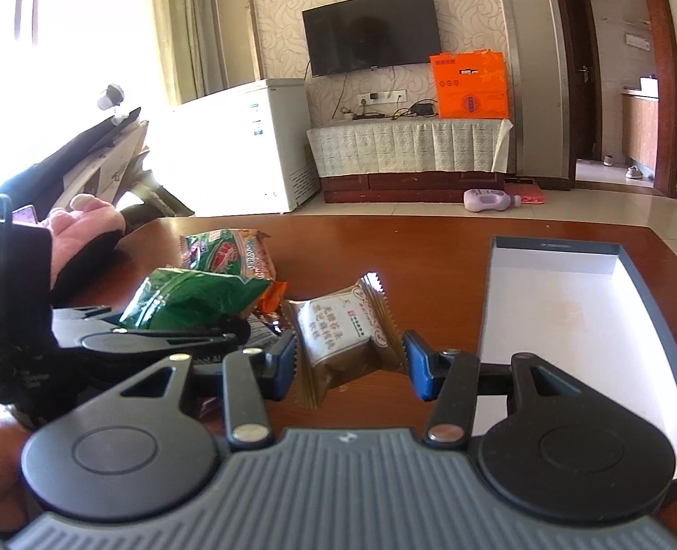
1. camera to the surface at (290,417) distance pls
Reply in plain English.
Approximately 0.23 m.
2. How far back from the lens is the surface at (415,147)? Reply in plain English.
Its depth is about 1.72 m.
3. Find the depth of the surface at (283,125). Reply in plain English.
1.84 m from the camera.
4. In this image, which is closer: the surface at (184,85) or the surface at (128,92)? Reply in plain English.
The surface at (128,92) is closest.
